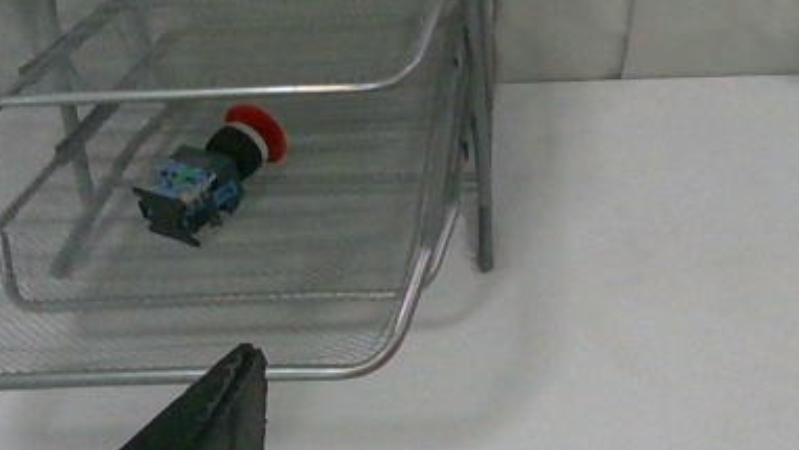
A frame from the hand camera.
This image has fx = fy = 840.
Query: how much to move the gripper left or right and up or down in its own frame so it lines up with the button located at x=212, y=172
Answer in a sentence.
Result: In the gripper frame, pointing the fingers straight at the button located at x=212, y=172 calls for a shift of 15.7cm left and 14.6cm down.
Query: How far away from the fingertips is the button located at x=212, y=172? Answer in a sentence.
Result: The separation between the fingertips and the button located at x=212, y=172 measures 35.7cm.
